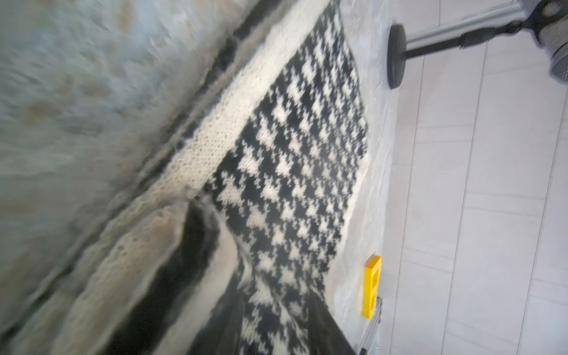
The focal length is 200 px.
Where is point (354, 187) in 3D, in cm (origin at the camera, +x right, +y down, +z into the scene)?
(11.5, 0.6, 29.6)

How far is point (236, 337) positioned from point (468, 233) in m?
0.708

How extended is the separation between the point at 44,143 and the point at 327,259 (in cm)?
24.6

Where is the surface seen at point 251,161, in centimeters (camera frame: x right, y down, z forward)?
(-1.7, -1.3, 12.9)

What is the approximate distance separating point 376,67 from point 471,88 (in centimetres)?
40.2

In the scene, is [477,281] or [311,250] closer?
[311,250]

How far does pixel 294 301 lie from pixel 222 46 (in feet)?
0.644

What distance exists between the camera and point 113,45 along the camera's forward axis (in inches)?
2.91

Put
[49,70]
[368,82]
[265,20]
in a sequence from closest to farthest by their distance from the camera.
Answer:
[49,70] < [265,20] < [368,82]

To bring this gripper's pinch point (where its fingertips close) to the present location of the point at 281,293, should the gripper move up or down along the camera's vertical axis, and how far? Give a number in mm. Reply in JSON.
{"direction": "down", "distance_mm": 37}

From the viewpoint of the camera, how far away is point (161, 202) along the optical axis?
0.087 metres

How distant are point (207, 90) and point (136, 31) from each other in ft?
0.109

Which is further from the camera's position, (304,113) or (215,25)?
(304,113)

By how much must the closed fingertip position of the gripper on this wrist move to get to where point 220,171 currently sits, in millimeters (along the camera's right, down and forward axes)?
(-32, -57, 16)

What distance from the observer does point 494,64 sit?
1.569ft

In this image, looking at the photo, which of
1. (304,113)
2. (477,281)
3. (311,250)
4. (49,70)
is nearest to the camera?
(49,70)

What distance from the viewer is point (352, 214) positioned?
301mm

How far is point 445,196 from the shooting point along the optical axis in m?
0.563

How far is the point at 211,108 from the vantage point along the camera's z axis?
0.104 metres

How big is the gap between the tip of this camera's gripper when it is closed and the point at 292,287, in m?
0.096

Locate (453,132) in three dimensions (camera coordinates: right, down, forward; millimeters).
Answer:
(488, -135, 548)

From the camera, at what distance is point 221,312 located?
0.227 feet

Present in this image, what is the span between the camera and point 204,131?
102 millimetres

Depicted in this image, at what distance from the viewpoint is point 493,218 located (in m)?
0.501

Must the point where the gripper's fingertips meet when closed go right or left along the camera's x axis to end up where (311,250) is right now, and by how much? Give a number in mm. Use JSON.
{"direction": "right", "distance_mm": 35}

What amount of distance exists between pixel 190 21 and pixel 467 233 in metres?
0.733

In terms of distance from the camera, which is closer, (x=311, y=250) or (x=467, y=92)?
(x=311, y=250)
